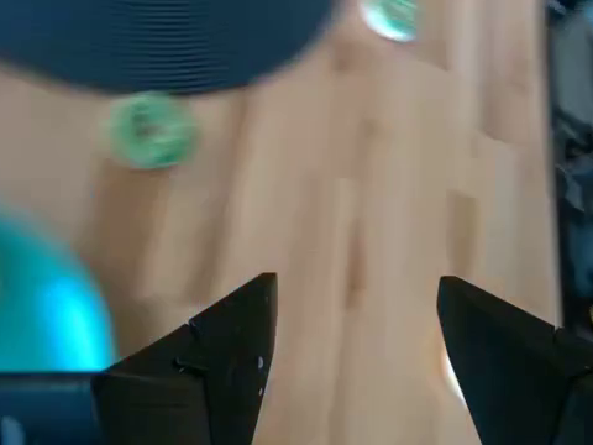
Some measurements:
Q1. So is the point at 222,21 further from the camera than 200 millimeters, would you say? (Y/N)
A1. Y.

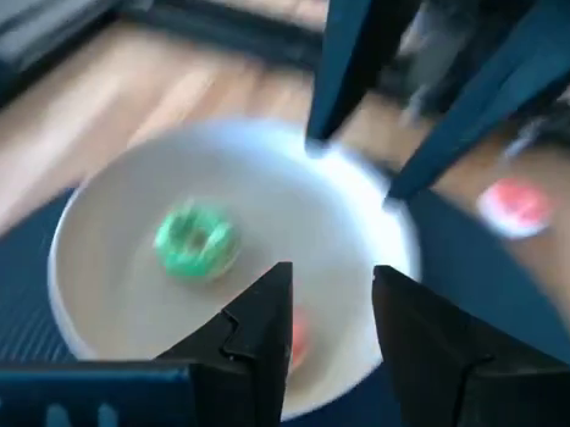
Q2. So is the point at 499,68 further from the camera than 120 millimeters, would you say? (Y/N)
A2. N.

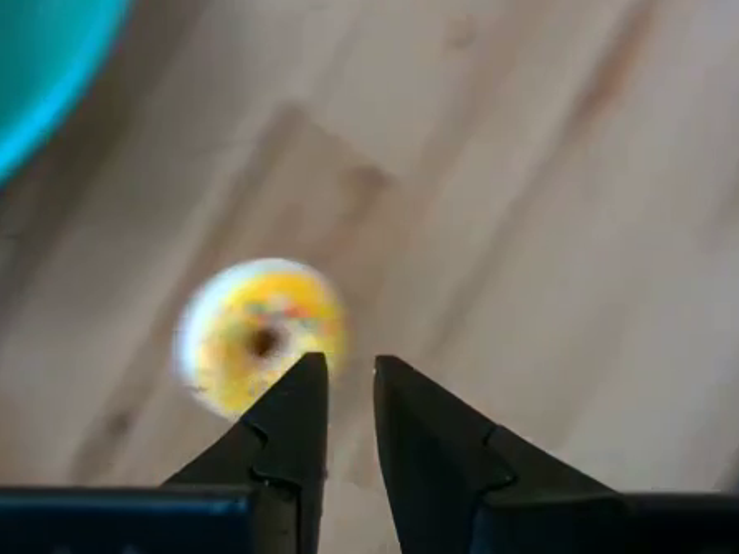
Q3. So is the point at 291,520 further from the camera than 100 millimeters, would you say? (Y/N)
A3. N.

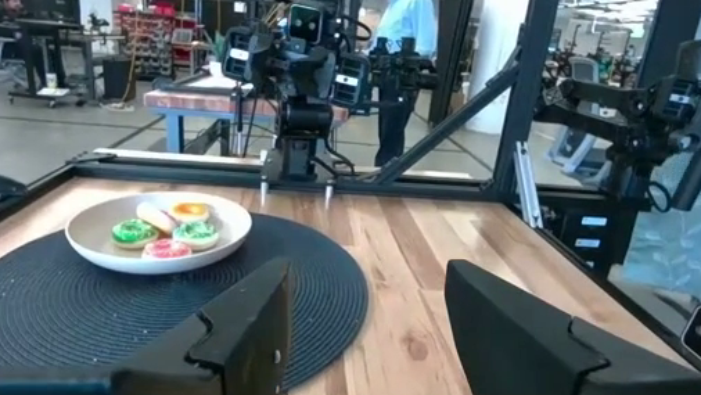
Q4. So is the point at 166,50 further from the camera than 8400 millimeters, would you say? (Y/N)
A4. N.

